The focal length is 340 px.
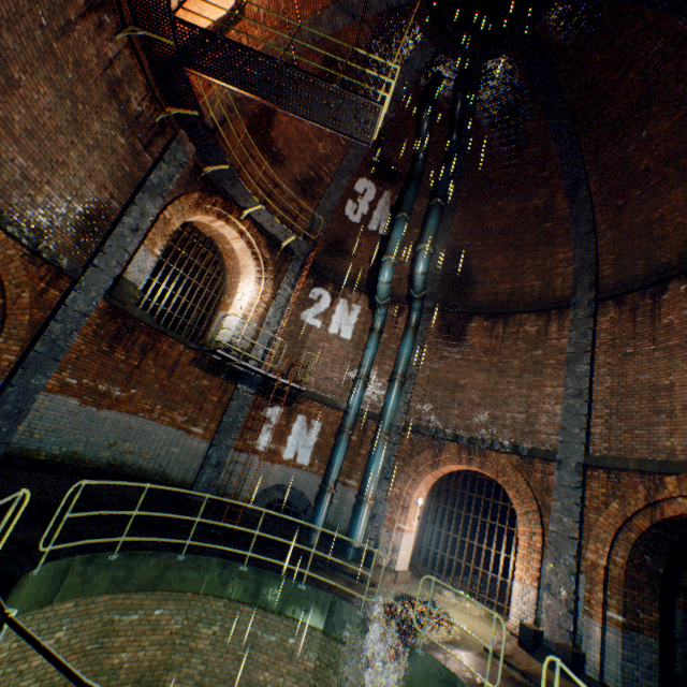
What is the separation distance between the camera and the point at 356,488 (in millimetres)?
11906

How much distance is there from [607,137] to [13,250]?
52.6 feet

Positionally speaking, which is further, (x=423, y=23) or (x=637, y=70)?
(x=423, y=23)

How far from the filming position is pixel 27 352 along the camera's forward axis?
7.34 meters

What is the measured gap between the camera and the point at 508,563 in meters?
20.4

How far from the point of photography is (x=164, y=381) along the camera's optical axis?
1036 cm

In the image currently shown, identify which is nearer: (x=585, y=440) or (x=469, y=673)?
(x=469, y=673)

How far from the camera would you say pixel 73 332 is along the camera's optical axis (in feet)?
26.4

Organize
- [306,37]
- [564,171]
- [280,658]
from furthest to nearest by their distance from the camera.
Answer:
[564,171] > [306,37] > [280,658]

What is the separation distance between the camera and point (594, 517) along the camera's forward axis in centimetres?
829

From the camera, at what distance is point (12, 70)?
560cm

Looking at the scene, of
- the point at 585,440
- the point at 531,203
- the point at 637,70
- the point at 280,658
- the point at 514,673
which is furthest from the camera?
the point at 531,203

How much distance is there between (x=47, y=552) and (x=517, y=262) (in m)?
15.0

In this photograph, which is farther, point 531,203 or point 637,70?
point 531,203

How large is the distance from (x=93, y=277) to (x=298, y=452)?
8062mm

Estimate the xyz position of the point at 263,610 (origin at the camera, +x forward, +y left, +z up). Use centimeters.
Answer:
(808, 188, -627)

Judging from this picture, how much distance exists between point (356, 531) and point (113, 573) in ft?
22.1

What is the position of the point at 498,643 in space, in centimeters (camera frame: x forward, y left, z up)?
(791, -357, -691)

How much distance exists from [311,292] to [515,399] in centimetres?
834

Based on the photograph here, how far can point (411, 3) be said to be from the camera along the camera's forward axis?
37.4 ft

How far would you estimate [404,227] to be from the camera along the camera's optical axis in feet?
42.2

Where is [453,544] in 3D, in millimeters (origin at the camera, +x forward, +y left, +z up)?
(16719, -5355, -9796)

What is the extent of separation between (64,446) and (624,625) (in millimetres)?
13163
